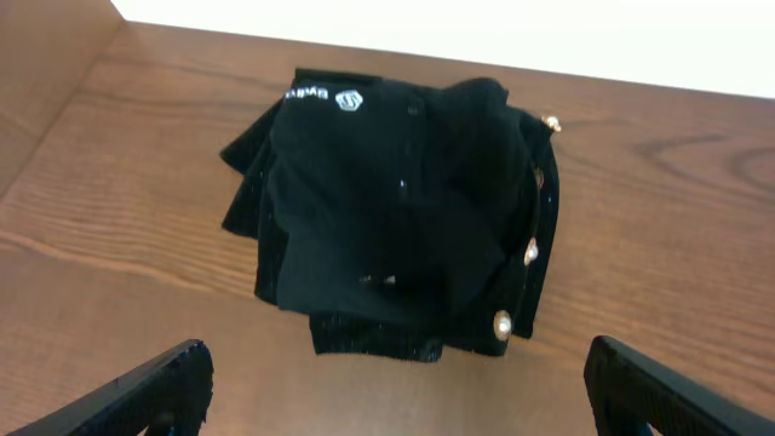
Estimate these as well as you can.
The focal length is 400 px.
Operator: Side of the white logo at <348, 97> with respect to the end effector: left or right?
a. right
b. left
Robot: b.
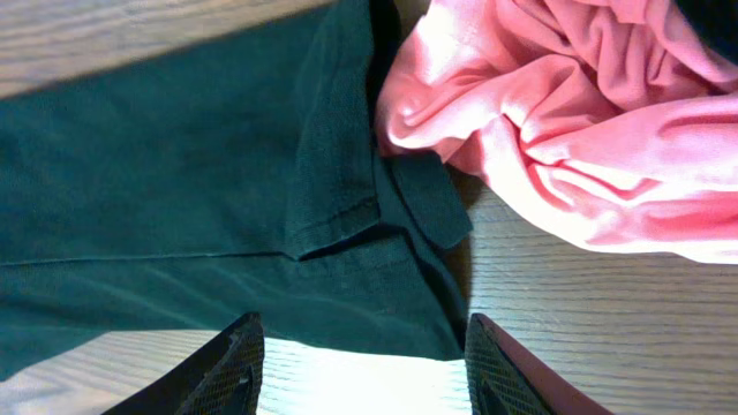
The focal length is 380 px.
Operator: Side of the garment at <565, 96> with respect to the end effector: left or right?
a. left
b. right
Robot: b.
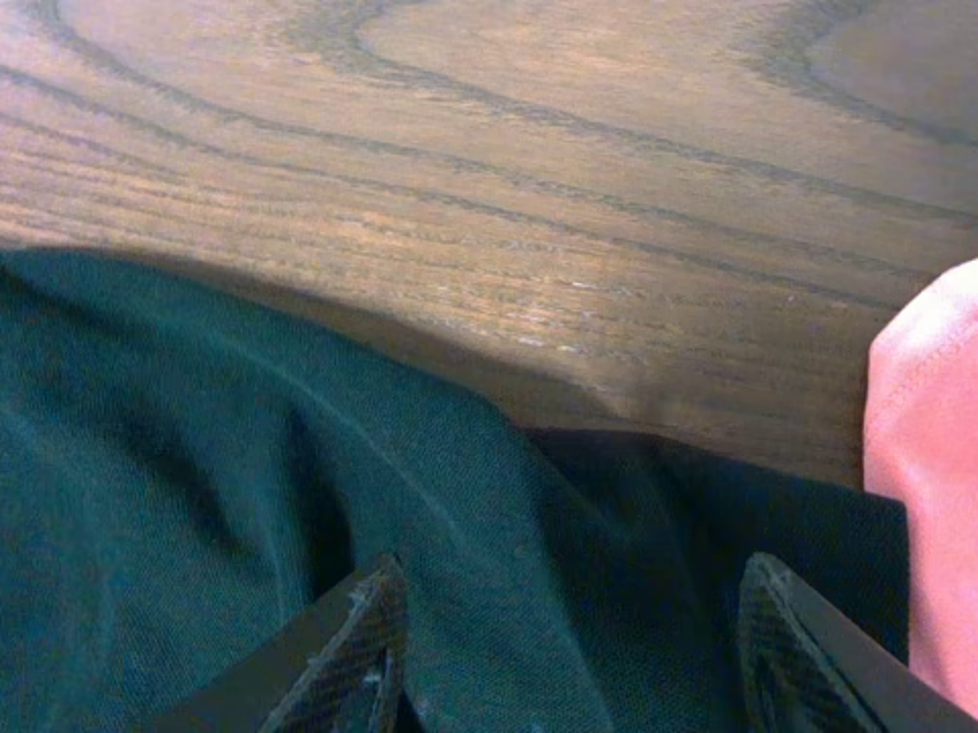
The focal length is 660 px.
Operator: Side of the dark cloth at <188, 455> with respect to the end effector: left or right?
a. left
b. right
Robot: a.
